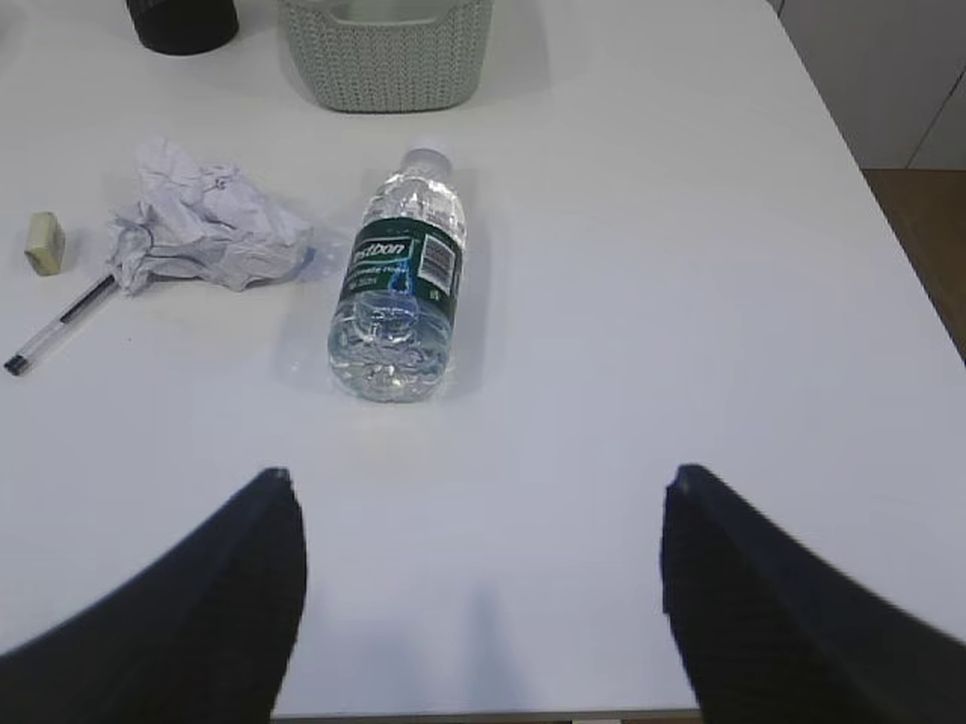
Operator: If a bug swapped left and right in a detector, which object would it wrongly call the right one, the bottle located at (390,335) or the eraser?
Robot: the eraser
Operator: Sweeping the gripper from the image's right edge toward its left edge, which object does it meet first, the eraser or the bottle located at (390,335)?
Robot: the bottle
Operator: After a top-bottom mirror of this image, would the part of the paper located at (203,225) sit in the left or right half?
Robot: left
